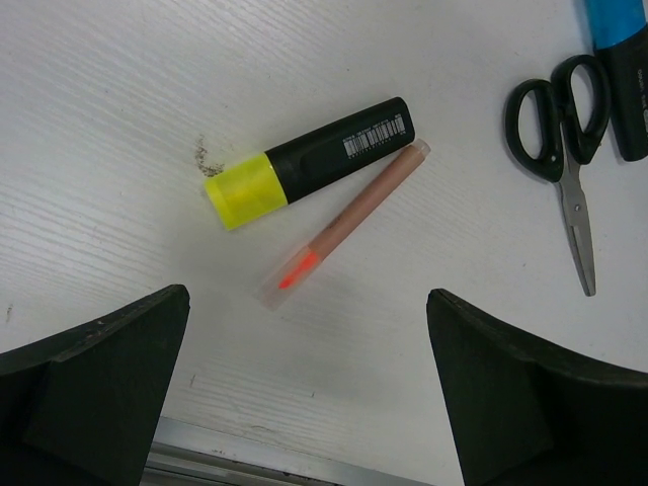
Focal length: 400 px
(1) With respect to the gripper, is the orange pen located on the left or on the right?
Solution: Right.
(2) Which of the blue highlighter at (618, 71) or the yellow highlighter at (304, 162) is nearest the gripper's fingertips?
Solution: The yellow highlighter.
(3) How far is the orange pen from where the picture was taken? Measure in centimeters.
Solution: 20.6 cm.
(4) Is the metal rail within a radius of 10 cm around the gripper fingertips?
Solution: No.
